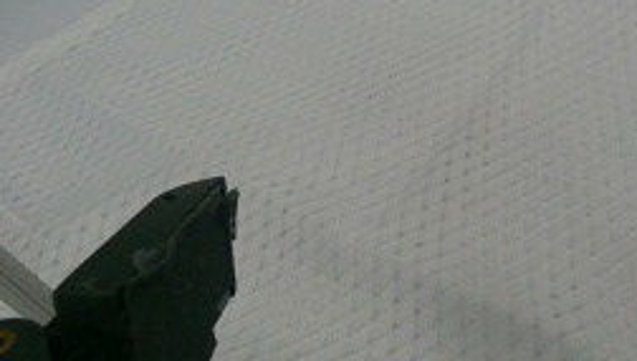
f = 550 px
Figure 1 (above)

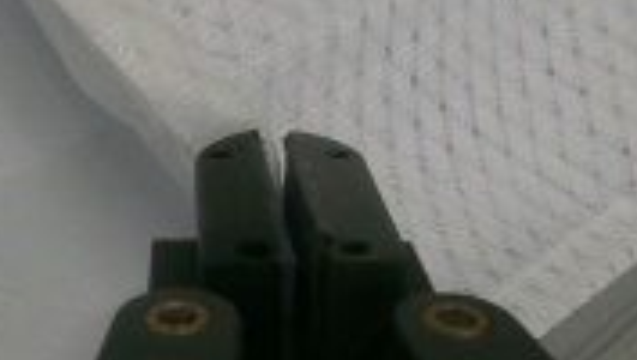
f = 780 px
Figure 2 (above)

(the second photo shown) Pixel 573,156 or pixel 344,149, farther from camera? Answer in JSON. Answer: {"result": "pixel 573,156"}
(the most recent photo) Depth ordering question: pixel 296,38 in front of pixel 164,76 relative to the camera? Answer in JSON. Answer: {"result": false}
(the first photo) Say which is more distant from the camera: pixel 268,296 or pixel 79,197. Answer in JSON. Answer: {"result": "pixel 79,197"}
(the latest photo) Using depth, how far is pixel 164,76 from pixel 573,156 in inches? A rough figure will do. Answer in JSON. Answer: {"result_in": 3}
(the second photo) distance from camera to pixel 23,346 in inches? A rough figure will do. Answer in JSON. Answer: {"result_in": 4}
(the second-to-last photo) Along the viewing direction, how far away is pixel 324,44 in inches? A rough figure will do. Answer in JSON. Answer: {"result_in": 10}
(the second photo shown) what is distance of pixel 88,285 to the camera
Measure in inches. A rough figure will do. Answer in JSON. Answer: {"result_in": 5}
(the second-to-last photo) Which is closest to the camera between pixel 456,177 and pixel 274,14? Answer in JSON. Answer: {"result": "pixel 456,177"}
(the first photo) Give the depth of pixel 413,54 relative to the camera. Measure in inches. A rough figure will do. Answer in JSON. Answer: {"result_in": 9}
